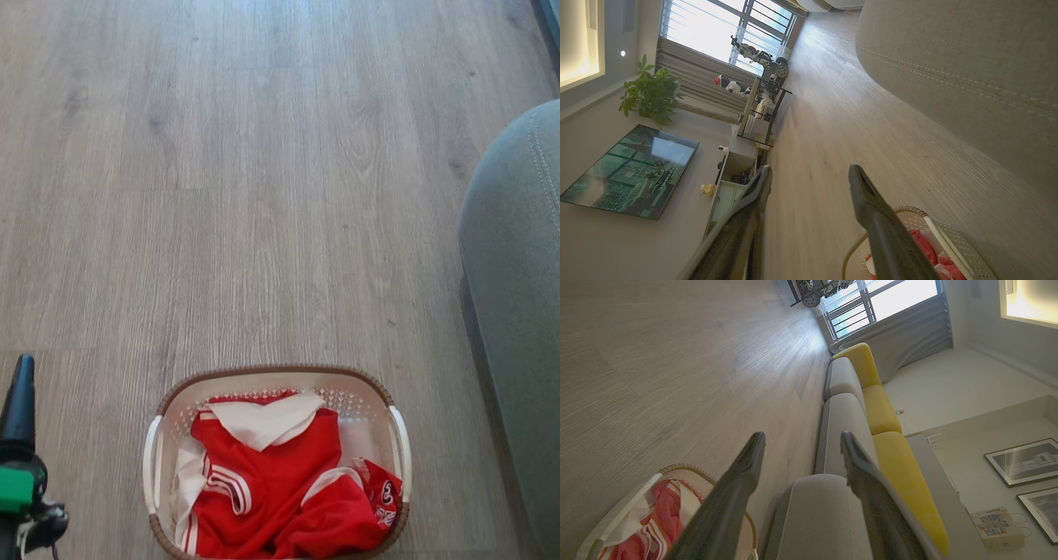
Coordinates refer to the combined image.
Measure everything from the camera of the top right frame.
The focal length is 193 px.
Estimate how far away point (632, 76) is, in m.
3.41
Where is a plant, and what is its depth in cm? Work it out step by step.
Location: (651, 91)
Edges: (641, 116), (663, 68)
Apparent size = √((663 - 641)² + (116 - 68)²) = 53 px
Real size ≈ 86.9 cm
Depth = focal length · real size / apparent size = 193 · 86.9 / 53 = 316.4 cm
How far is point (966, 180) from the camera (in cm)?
44.0
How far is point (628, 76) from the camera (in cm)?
331.0
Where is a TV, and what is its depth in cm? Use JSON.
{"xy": [629, 171], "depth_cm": 216.6}
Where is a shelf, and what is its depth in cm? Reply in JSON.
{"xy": [760, 117], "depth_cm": 282.8}
